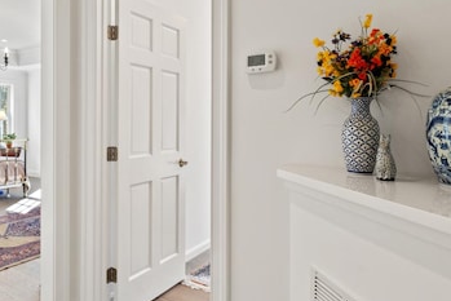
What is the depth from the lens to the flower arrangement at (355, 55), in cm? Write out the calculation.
Opposite edges: (312, 43), (397, 43)
Actual span across the view ≈ 28.1 cm
Apparent span = 397 - 312 = 85 px
Focal length ≈ 350 px
Depth = focal length * actual span / apparent span = 350 * 28.1 / 85 = 115.7 cm
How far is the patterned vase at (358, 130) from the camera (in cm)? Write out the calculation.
Opposite edges: (360, 97), (360, 174)
Actual span across the view ≈ 25.3 cm
Apparent span = 174 - 97 = 77 px
Depth = focal length * actual span / apparent span = 350 * 25.3 / 77 = 115.0 cm
